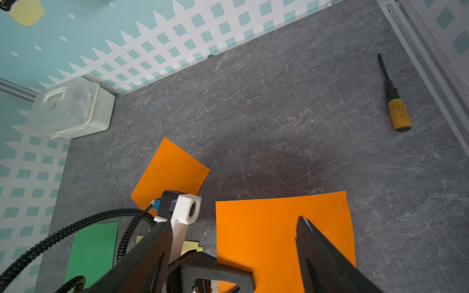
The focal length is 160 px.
Toward which side of the picture must the yellow ribbed handle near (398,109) be pushed to come into line with the gripper? Answer in JSON. Answer: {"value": "left"}
If the gripper moves 5 inches straight forward, do its fingertips undershoot the position level with the yellow ribbed handle? Answer in JSON. Answer: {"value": true}
